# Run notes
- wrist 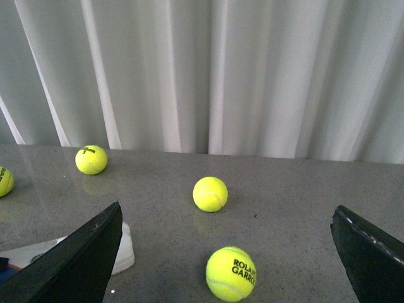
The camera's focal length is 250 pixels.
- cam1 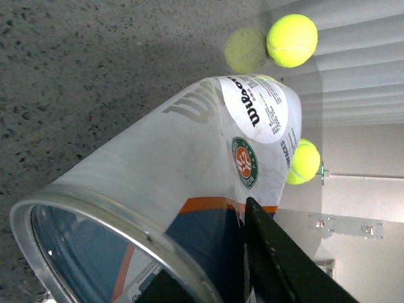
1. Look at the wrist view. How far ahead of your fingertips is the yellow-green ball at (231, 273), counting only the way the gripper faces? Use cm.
12.2 cm
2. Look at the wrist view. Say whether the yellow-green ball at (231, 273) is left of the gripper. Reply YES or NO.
NO
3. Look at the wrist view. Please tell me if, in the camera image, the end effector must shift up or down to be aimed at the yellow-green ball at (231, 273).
down
